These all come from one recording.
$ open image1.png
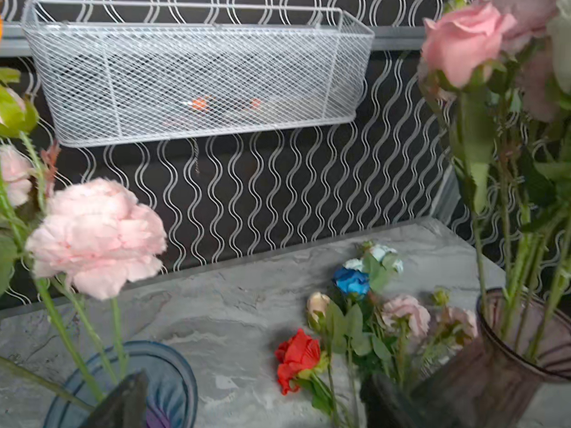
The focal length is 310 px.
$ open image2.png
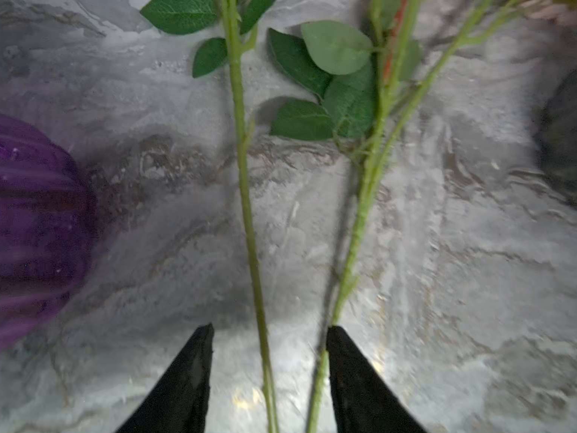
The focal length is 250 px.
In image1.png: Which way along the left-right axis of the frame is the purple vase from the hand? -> right
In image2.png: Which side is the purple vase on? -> left
